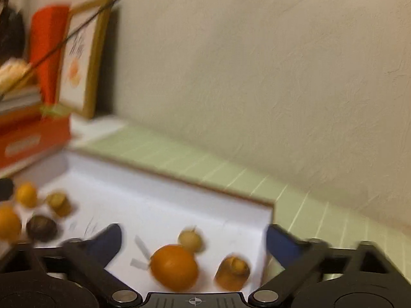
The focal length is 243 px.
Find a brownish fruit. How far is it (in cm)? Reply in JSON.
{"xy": [233, 271], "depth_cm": 19.7}
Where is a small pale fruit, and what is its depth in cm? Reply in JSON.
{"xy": [191, 240], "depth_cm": 23.6}
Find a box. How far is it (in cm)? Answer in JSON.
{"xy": [163, 192], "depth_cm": 30.9}
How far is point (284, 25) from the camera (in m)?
0.32
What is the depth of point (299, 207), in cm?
33.4
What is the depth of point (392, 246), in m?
0.26
